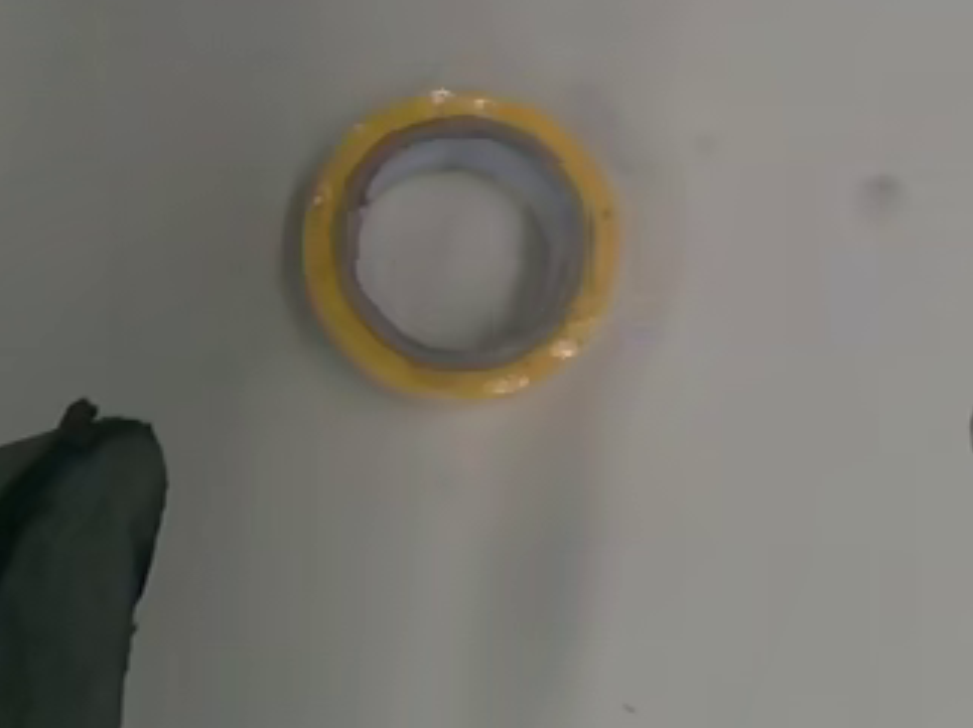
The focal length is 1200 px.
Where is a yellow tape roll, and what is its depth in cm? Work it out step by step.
Location: (515, 143)
Endpoints: (303, 244), (617, 244)
Size in pixels = 617 - 303 = 314 px
Physical size ≈ 4.8 cm
Depth = focal length × physical size / size in pixels = 1200 × 4.8 / 314 = 18.3 cm
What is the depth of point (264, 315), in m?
0.184
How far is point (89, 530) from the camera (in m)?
0.083
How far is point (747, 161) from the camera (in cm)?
19.8
